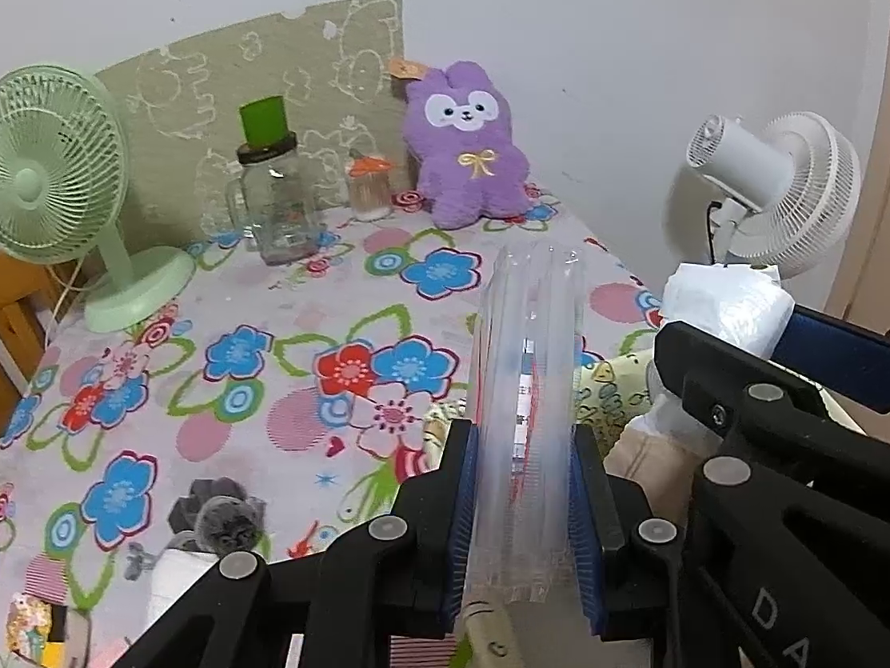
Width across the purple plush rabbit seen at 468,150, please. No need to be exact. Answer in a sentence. I'd say 0.12 m.
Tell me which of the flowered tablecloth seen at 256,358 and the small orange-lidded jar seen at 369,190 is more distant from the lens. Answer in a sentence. The small orange-lidded jar is the farther one.
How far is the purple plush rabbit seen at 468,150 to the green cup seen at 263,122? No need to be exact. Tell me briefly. Roughly 0.24 m.
